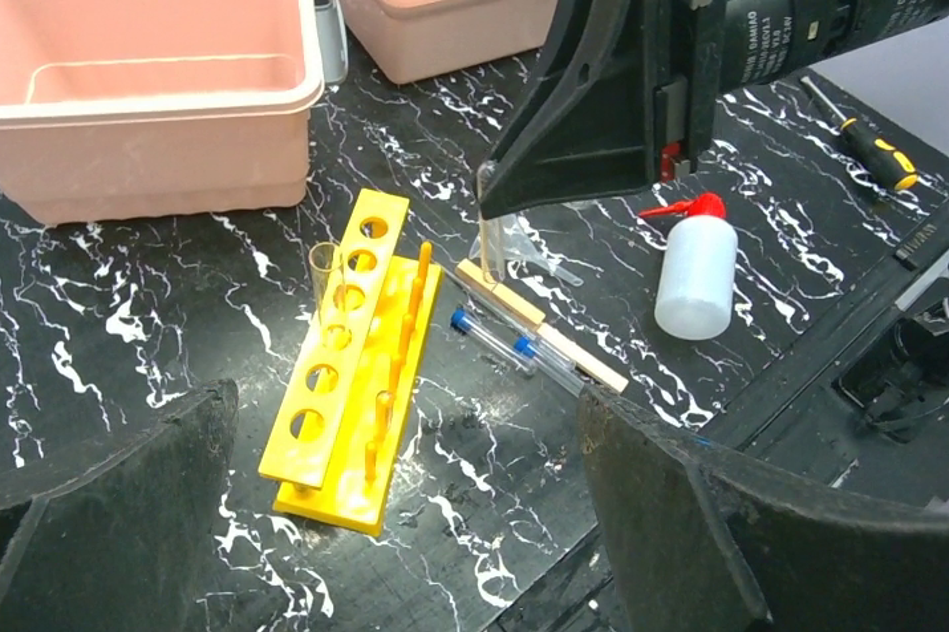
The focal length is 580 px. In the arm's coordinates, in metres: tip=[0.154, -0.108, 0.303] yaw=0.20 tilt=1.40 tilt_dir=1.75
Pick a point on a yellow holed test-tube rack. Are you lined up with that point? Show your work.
Yellow holed test-tube rack: at (304, 461)
Going straight down, the gripper lands at: (368, 558)
Offset right in the picture ≈ -0.042 m
Offset up in the picture ≈ 0.041 m
Picture right, in the arm's axes = (cos(yaw), sin(yaw)) = (cos(0.20), sin(0.20)) = (0.980, 0.199)
Picture up, in the arm's axes = (-sin(yaw), cos(yaw)) = (-0.199, 0.980)
Move = offset right × picture right + offset up × picture up = -0.042 × (0.980, 0.199) + 0.041 × (-0.199, 0.980) = (-0.049, 0.032) m
New position = tip + move = (0.154, -0.108) + (-0.049, 0.032) = (0.105, -0.076) m
Distance to move = √((-0.049)² + 0.032²) = 0.059 m
Lined up (within 0.02 m)? 0.059 ≥ 0.02, so no
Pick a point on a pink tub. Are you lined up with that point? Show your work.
Pink tub: at (124, 106)
Going straight down, the gripper lands at: (368, 558)
Offset right in the picture ≈ -0.185 m
Offset up in the picture ≈ 0.271 m
Picture right, in the arm's axes = (cos(yaw), sin(yaw)) = (cos(0.20), sin(0.20)) = (0.980, 0.199)
Picture up, in the arm's axes = (-sin(yaw), cos(yaw)) = (-0.199, 0.980)
Move = offset right × picture right + offset up × picture up = -0.185 × (0.980, 0.199) + 0.271 × (-0.199, 0.980) = (-0.235, 0.229) m
New position = tip + move = (0.154, -0.108) + (-0.235, 0.229) = (-0.081, 0.121) m
Distance to move = √((-0.235)² + 0.229²) = 0.328 m
Lined up (within 0.02 m)? 0.328 ≥ 0.02, so no
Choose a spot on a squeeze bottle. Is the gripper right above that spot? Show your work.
Squeeze bottle: at (698, 264)
Going straight down, the gripper lands at: (368, 558)
Offset right in the picture ≈ 0.272 m
Offset up in the picture ≈ 0.230 m
Picture right, in the arm's axes = (cos(yaw), sin(yaw)) = (cos(0.20), sin(0.20)) = (0.980, 0.199)
Picture up, in the arm's axes = (-sin(yaw), cos(yaw)) = (-0.199, 0.980)
Move = offset right × picture right + offset up × picture up = 0.272 × (0.980, 0.199) + 0.230 × (-0.199, 0.980) = (0.221, 0.280) m
New position = tip + move = (0.154, -0.108) + (0.221, 0.280) = (0.375, 0.172) m
Distance to move = √(0.221² + 0.280²) = 0.357 m
Lined up (within 0.02 m)? 0.357 ≥ 0.02, so no
